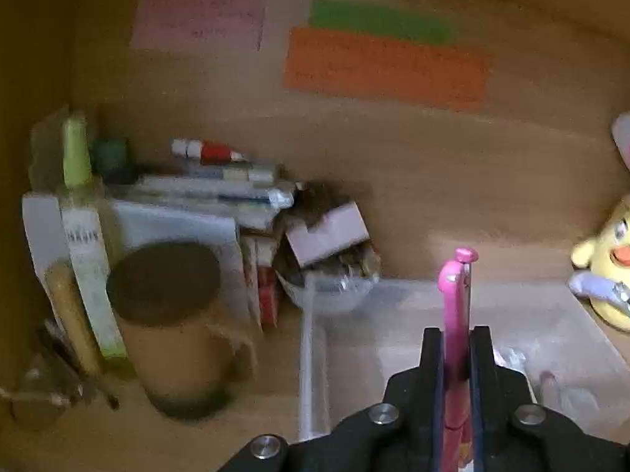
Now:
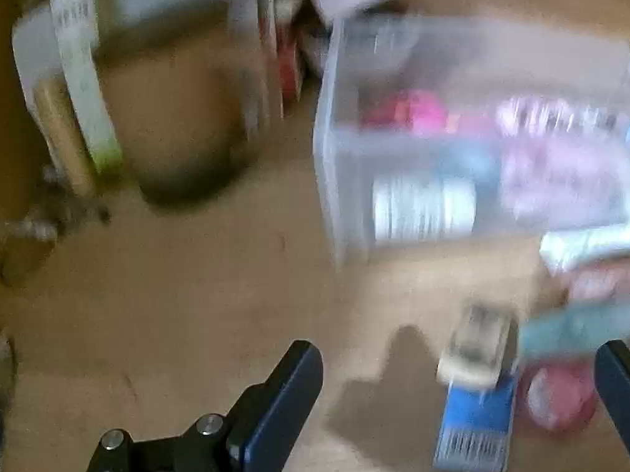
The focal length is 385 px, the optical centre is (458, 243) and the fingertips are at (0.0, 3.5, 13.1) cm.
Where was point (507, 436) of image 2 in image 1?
out of view
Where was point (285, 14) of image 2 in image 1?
[265, 257]
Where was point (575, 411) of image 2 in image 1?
out of view
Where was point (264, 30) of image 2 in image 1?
[248, 277]
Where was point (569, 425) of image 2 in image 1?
out of view
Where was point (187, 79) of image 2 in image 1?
[193, 341]
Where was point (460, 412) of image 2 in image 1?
out of view
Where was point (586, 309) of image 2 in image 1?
out of view
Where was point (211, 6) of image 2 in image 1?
[204, 261]
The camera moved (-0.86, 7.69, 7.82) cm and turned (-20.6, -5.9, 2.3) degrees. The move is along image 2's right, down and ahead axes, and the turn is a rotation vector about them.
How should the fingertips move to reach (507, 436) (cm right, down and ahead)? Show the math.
Match in image 1: out of view, so can't triangulate
Depth by eye ≈ 13.6 cm
Right of the camera ≈ 1.9 cm
Down from the camera ≈ 7.5 cm
Offset = (right, down, depth) - fingertips = (1.9, 7.5, 13.6) - (0.0, 3.5, 13.1) = (1.9, 4.0, 0.5) cm
Between the fingers? no
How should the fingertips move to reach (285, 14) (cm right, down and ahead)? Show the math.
Match in image 1: (265, 257)
Lens distortion: too large to triangulate
Depth by eye ≈ 22.0 cm
Right of the camera ≈ -12.4 cm
Down from the camera ≈ -16.5 cm
Offset = (right, down, depth) - fingertips = (-12.4, -16.5, 22.0) - (0.0, 3.5, 13.1) = (-12.4, -20.0, 8.9) cm
Between the fingers? no
